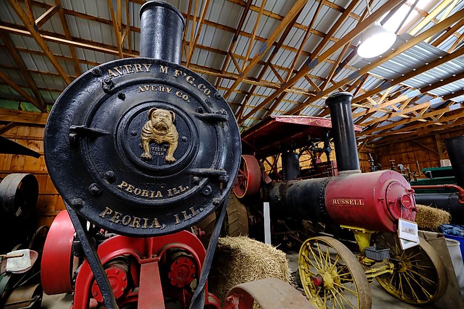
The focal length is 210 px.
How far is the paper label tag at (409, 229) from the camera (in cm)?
222.9
